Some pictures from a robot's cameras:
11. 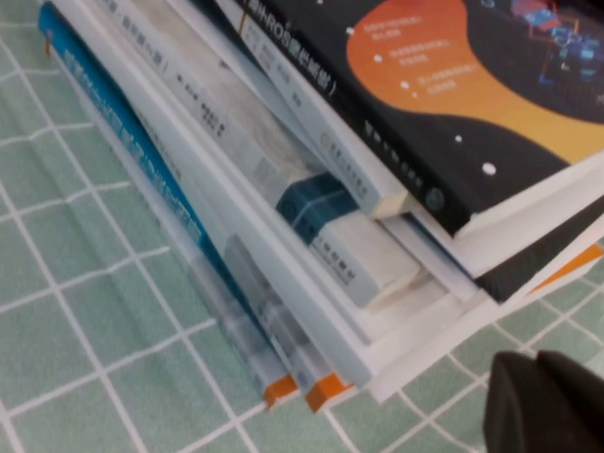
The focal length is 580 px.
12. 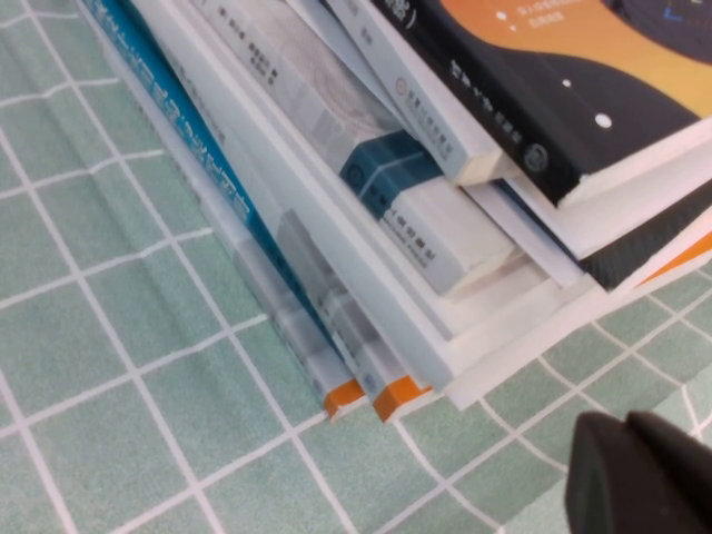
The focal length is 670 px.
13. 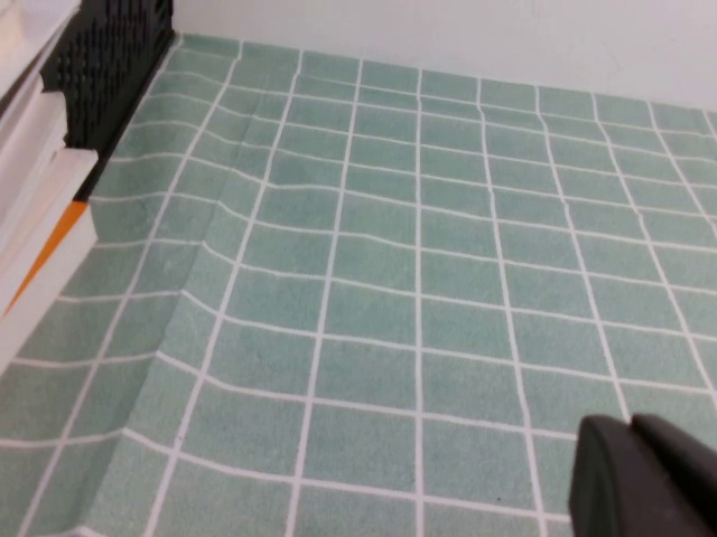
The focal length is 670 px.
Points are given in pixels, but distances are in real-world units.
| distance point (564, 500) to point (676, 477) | 20cm. |
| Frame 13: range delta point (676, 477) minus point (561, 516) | -18cm. |
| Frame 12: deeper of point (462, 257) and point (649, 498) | Point (462, 257). |
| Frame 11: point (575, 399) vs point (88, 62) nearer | Point (575, 399). |
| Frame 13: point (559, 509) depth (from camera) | 28cm. |
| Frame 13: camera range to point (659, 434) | 10cm. |
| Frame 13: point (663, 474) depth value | 9cm. |
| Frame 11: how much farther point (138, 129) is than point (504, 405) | 15cm. |
